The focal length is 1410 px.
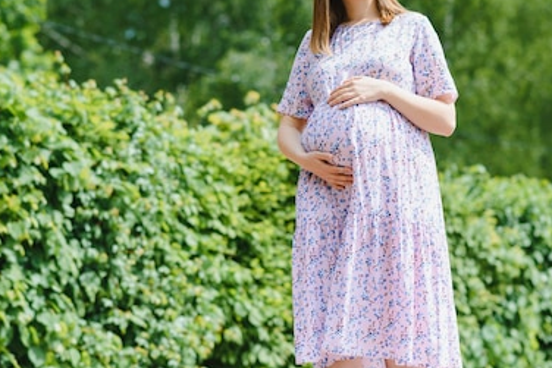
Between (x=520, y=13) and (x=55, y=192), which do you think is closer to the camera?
(x=55, y=192)

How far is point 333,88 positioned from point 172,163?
284cm

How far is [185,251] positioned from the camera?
8.03 meters

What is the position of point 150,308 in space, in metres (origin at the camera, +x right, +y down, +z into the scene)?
(-0.70, 0.69, 7.82)

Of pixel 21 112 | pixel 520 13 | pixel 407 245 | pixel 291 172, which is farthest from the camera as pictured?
pixel 520 13

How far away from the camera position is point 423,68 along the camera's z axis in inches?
211

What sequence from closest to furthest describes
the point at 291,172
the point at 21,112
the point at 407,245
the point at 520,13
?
the point at 407,245
the point at 21,112
the point at 291,172
the point at 520,13

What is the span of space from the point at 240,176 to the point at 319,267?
353cm

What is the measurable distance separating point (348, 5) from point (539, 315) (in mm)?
5038

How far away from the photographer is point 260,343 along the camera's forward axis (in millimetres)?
8373

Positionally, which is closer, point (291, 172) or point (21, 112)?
point (21, 112)

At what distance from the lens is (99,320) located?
7.62 metres

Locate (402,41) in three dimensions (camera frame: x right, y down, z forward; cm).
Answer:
(48, -54, 534)

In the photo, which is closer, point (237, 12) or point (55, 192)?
point (55, 192)

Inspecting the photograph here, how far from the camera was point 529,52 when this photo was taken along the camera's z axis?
105 feet

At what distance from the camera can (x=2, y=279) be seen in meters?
7.00

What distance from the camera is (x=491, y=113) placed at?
31201 mm

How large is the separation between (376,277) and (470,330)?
4.47 metres

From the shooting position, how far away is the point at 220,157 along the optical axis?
8.52 metres

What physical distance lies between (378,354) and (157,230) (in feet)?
9.91

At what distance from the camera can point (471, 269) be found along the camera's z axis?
30.8ft

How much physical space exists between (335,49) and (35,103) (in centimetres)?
243

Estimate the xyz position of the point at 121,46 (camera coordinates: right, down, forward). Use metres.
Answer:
(-3.85, -3.43, 35.03)
